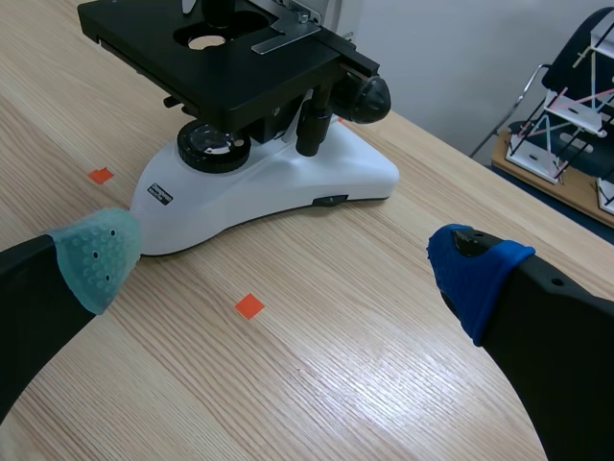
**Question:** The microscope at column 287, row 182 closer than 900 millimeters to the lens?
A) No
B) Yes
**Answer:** B

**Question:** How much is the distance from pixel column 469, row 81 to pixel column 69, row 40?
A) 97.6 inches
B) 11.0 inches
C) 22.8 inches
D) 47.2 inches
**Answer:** D

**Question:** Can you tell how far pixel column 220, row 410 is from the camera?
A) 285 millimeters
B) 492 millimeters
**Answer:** A

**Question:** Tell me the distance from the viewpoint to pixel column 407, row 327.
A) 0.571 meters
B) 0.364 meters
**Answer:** B

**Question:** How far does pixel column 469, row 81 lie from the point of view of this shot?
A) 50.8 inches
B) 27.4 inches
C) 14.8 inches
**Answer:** A

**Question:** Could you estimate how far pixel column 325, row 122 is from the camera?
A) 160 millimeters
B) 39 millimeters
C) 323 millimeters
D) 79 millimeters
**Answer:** C

